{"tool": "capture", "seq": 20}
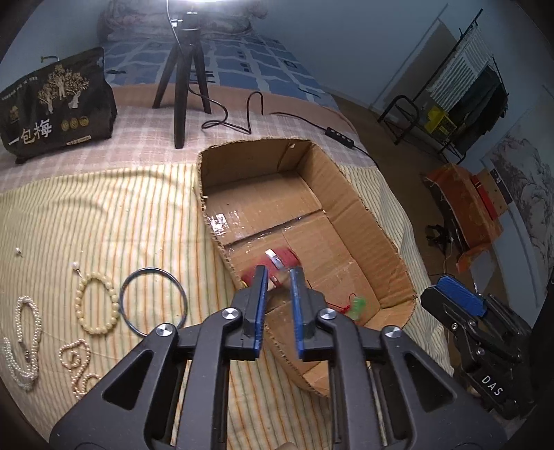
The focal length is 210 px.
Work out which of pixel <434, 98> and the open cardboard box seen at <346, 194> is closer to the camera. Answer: The nearer one is the open cardboard box seen at <346, 194>.
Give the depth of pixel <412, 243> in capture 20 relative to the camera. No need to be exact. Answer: Estimated at 352mm.
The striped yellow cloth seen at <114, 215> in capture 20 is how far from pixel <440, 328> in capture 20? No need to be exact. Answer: ~554mm
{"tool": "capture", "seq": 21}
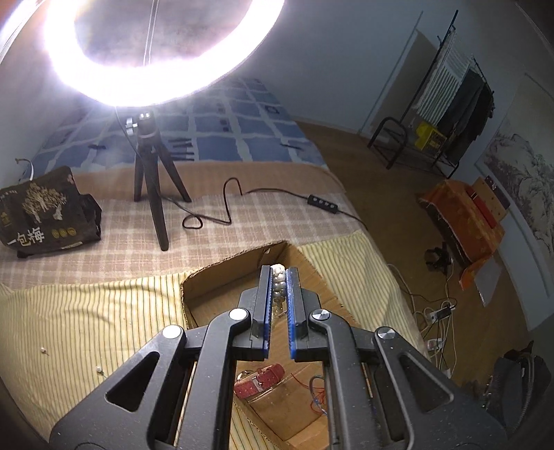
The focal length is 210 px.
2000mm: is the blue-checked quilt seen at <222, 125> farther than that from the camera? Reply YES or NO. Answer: NO
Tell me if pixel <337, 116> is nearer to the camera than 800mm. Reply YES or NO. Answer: NO
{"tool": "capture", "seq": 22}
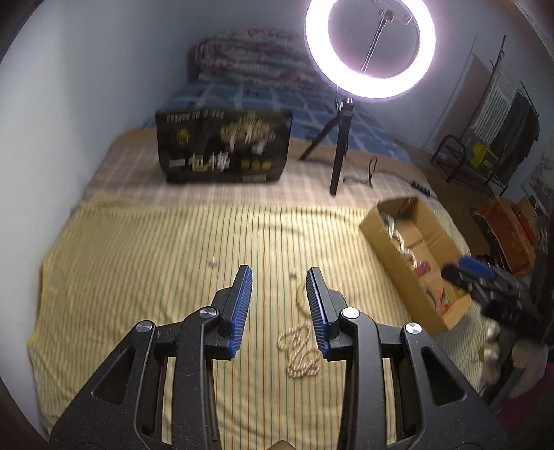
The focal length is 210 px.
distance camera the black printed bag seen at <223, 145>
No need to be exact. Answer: About 350mm.
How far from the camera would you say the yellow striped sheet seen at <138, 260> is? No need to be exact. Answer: 260mm from the camera.
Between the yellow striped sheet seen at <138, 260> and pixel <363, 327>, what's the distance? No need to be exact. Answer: Just about 304mm.
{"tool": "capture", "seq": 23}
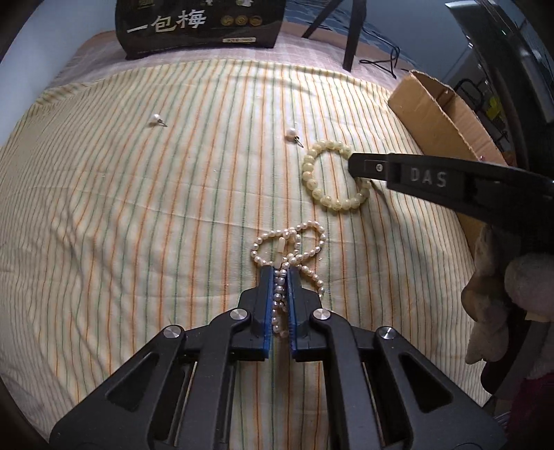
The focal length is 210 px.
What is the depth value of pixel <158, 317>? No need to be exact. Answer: Close to 97mm.
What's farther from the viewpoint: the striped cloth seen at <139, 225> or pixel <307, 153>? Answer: The farther one is pixel <307, 153>.
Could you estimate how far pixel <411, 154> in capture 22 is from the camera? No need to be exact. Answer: Maybe 1635mm.
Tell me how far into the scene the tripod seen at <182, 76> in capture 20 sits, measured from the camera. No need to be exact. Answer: Estimated at 223mm.
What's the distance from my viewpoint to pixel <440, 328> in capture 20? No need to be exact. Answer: About 282mm from the camera.
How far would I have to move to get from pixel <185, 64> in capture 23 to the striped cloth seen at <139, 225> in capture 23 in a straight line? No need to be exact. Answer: They're about 199mm apart.
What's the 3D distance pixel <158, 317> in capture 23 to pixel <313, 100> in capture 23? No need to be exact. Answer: Somewhere around 225mm.
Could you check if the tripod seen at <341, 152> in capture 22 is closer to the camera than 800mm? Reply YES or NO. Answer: YES
